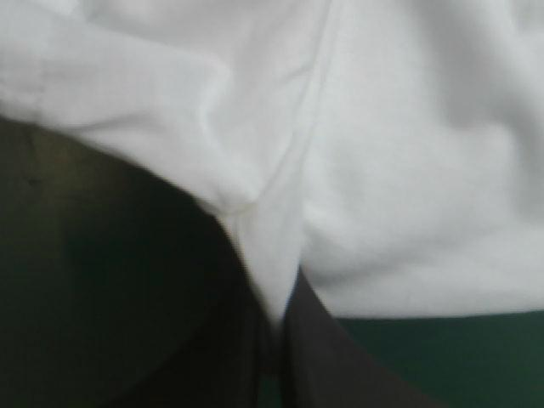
How far back from the lens is the spot at pixel column 317, row 113? Use a full sentence.
The camera is separated from the spot at pixel column 317, row 113 by 11.2 centimeters.
At what distance from the camera does the spot at pixel column 542, row 331 appear? Use a full sentence.
The image puts the spot at pixel column 542, row 331 at a depth of 13.6 centimeters.
Work out how far the spot at pixel column 447, row 158 is from the camera's viewpoint. Use a full sentence.
The spot at pixel column 447, row 158 lies at roughly 11.7 centimeters from the camera.
Is the spot at pixel column 400, row 285 nearer than 5.9 centimeters to the camera or not? Reply YES or NO.
NO.
The spot at pixel column 400, row 285 from the spot at pixel column 542, row 331, distance? Use a full sentence.
The distance of the spot at pixel column 400, row 285 from the spot at pixel column 542, row 331 is about 5.4 centimeters.
From the camera, how far is the spot at pixel column 531, row 233? Use a full sentence.
The image puts the spot at pixel column 531, row 233 at a depth of 12.5 centimeters.
Would the spot at pixel column 412, row 88 be more than 6 centimeters from the camera in this shot? Reply YES or NO.
YES.
